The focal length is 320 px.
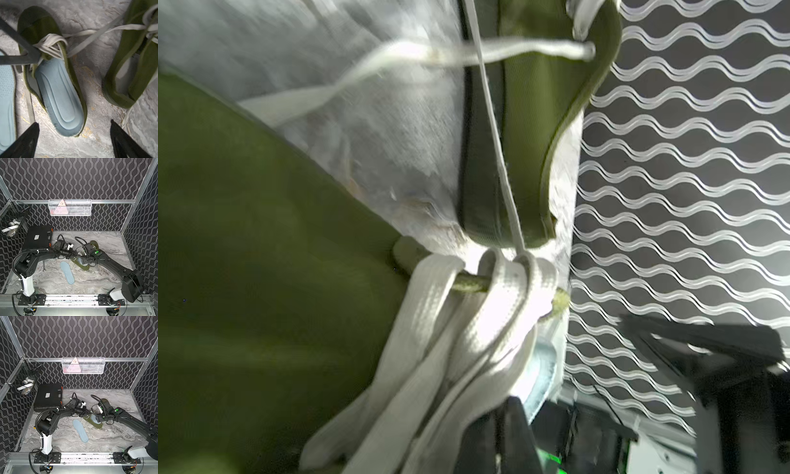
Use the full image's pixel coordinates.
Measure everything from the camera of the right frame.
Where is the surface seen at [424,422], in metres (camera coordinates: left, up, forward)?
(0.013, -0.045, 0.087)

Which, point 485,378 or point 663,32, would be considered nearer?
point 485,378

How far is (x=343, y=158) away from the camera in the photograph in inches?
5.59

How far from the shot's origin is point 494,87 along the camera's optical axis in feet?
0.630

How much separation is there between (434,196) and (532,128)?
2.73 inches

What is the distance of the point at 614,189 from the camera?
584mm

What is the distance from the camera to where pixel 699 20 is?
1.464ft

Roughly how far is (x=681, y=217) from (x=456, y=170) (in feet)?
1.634

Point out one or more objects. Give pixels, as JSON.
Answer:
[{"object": "white laces", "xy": [446, 340]}]

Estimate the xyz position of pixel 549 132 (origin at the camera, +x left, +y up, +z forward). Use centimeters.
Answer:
(-4.3, 5.5, 17.9)

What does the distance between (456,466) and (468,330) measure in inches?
1.14

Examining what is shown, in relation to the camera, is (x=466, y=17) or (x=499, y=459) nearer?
(x=499, y=459)

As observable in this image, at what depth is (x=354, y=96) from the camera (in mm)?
141

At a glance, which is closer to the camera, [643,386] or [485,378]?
[485,378]

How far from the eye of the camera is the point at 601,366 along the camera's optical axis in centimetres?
73.0

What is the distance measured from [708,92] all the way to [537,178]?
462 mm

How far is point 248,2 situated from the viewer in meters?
0.103

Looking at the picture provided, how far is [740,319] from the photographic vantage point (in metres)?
0.551
